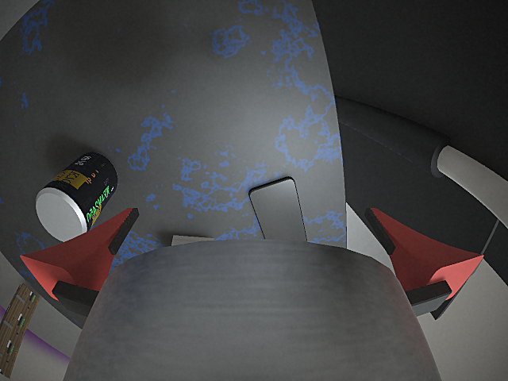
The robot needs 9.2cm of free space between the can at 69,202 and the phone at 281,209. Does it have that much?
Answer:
Yes.
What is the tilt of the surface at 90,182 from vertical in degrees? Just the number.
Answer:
0
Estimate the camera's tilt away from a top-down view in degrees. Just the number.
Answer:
31
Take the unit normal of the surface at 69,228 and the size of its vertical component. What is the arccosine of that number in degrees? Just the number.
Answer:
0
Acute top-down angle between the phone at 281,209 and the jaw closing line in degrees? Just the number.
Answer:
73
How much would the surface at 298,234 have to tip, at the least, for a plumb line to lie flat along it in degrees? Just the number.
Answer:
90
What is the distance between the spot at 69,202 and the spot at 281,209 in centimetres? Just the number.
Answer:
27.8
